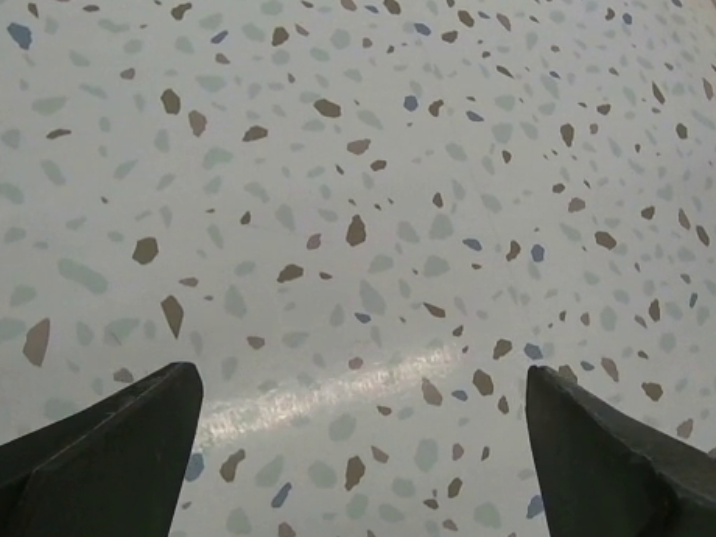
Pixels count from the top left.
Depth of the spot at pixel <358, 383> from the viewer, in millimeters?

About 392 millimeters from the camera.

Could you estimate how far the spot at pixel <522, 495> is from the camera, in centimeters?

Roughly 39.5 centimeters from the viewpoint.

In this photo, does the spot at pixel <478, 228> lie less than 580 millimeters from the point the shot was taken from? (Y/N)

Y.

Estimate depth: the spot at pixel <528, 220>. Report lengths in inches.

I'd estimate 18.9 inches.

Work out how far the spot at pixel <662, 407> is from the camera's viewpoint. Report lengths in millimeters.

Looks like 452 millimeters.

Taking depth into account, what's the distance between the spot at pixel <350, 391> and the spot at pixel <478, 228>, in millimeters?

164 millimeters

